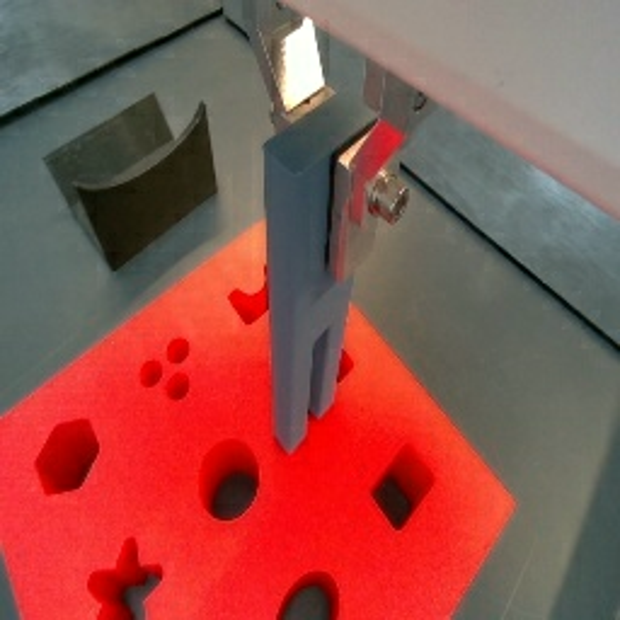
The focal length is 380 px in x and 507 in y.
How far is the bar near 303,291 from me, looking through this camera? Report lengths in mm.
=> Roughly 152 millimetres
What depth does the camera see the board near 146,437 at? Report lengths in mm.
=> Roughly 227 millimetres
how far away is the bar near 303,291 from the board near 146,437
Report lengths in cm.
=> Roughly 13.5 centimetres
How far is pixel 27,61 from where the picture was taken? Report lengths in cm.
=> Roughly 42.8 centimetres
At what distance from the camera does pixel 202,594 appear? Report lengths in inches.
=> Roughly 7.6 inches
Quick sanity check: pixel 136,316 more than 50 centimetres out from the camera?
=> No
